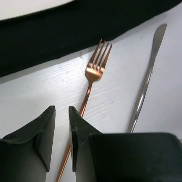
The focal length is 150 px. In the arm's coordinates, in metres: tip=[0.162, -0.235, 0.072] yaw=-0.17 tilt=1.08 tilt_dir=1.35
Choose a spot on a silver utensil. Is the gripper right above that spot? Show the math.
Silver utensil: pixel (146, 85)
Spot straight below the gripper: (61, 112)
Error right in the picture ≈ 0.132 m
Error up in the picture ≈ 0.042 m
Picture right, in the arm's axes = (cos(yaw), sin(yaw)) = (cos(-0.17), sin(-0.17)) = (0.986, -0.169)
Picture up, in the arm's axes = (-sin(yaw), cos(yaw)) = (0.169, 0.986)
Move = error right · picture right + error up · picture up = 0.132 · (0.986, -0.169) + 0.042 · (0.169, 0.986) = (0.137, 0.019) m
New position = tip + move = (0.162, -0.235) + (0.137, 0.019) = (0.299, -0.216) m
Length of the move = √(0.137² + 0.019²) = 0.138 m
Lined up (within 0.02 m)? 0.138 ≥ 0.02, so no
